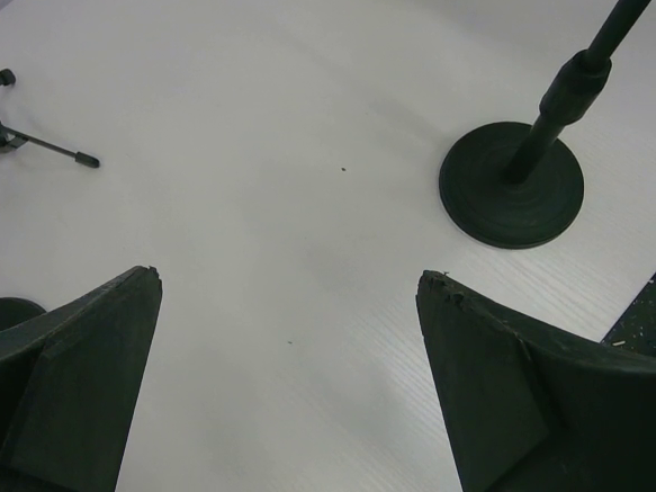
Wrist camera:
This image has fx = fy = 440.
<question>Which half of the photo should I crop off to keep the round-base stand seen at (x=504, y=215), left or right?</question>
<answer>Left</answer>
<question>If this photo were flipped top to bottom, which half would the round-base stand seen at (x=504, y=215) appear in, right or left?</question>
<answer>Right</answer>
